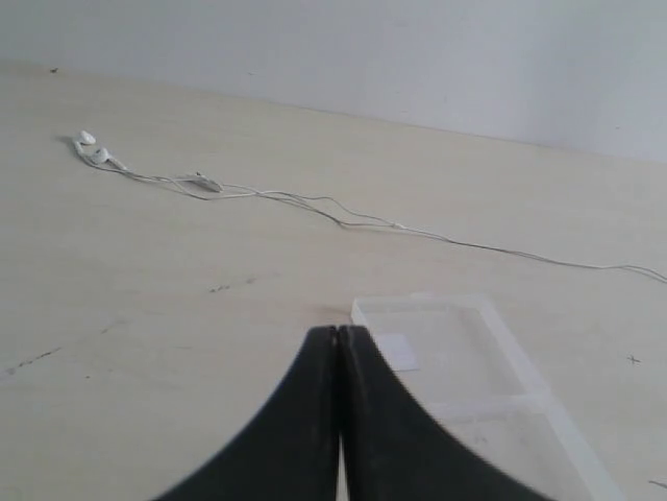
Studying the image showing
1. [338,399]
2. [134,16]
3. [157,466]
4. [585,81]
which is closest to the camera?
[338,399]

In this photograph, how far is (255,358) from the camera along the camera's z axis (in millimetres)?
334

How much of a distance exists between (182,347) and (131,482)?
88 millimetres

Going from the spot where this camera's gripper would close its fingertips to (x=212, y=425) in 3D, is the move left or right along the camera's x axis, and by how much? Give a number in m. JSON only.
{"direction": "left", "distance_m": 0.069}

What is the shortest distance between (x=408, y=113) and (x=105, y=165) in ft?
1.27

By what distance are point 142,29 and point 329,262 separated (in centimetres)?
38.9

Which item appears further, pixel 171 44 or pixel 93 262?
pixel 171 44

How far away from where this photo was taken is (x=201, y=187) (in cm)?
48.2

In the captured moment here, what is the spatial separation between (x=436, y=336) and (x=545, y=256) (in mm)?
180

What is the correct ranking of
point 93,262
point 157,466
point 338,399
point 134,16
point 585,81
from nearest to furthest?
point 338,399
point 157,466
point 93,262
point 134,16
point 585,81

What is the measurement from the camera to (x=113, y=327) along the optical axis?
0.33m

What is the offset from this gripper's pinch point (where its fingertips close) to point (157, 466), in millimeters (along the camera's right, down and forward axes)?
(-92, 92, 149)

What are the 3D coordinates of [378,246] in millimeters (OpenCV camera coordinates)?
(42, 18, 458)

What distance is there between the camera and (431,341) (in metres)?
0.38

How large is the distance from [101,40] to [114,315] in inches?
16.27

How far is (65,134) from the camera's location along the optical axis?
0.51 metres

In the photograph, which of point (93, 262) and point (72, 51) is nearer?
point (93, 262)

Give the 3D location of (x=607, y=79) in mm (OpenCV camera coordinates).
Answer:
(357, -191, 671)

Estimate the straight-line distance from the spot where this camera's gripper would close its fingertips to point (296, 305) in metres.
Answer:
0.26

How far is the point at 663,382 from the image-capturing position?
0.39 meters

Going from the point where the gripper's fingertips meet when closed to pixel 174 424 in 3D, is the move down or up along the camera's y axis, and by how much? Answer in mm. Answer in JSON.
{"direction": "down", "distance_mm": 78}

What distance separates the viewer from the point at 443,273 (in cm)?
44.3

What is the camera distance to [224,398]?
30.7cm

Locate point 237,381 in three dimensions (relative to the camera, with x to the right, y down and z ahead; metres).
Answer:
(-0.058, 0.095, 0.318)

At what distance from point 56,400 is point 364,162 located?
391 mm

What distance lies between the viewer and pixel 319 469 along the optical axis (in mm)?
65

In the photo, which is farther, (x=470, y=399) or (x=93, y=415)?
(x=470, y=399)
